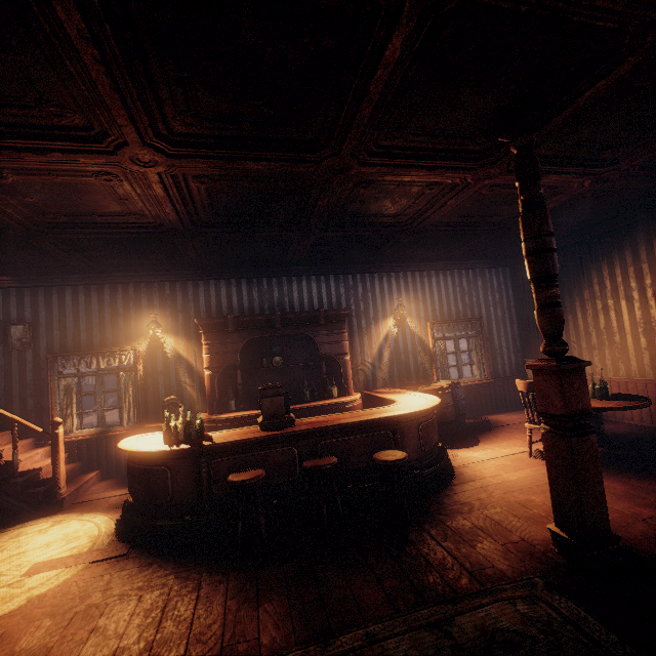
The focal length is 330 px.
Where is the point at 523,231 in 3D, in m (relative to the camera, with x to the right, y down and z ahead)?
(1.80, -0.89, 3.02)

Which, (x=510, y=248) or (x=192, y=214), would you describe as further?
(x=510, y=248)

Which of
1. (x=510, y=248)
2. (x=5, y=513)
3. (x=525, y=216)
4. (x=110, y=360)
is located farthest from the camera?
(x=510, y=248)

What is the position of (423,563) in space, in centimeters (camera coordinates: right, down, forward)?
(85, 209, 292)

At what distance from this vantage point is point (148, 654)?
2268 millimetres

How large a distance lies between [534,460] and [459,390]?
227cm

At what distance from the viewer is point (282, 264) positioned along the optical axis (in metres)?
7.17

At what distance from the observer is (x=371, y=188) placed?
13.6ft

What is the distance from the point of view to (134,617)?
2.62 m

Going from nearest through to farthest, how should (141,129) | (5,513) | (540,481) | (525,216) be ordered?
(141,129) < (525,216) < (540,481) < (5,513)

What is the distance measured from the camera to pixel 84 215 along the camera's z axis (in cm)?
410

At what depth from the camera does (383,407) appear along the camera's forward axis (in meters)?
5.27

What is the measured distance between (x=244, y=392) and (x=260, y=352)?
936 millimetres

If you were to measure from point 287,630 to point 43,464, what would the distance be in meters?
5.35

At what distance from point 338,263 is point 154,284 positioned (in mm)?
3957

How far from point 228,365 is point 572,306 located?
25.2 ft

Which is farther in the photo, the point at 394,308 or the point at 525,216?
the point at 394,308

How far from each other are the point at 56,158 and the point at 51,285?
438 cm

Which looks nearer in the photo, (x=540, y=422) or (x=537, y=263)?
(x=537, y=263)

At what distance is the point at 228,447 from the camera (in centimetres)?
418

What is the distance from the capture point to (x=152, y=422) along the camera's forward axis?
6066 mm

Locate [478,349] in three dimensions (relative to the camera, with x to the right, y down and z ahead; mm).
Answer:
(3841, 538, 8391)

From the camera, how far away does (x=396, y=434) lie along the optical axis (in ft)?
15.3
